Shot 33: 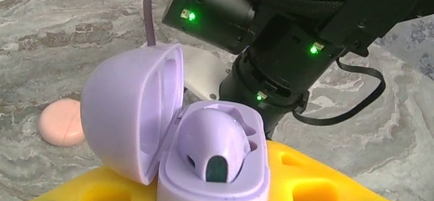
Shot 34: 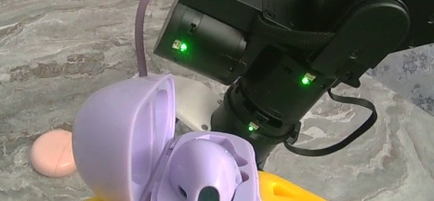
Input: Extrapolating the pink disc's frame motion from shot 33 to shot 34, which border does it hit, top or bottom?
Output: bottom
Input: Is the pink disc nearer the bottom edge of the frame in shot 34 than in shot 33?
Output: yes
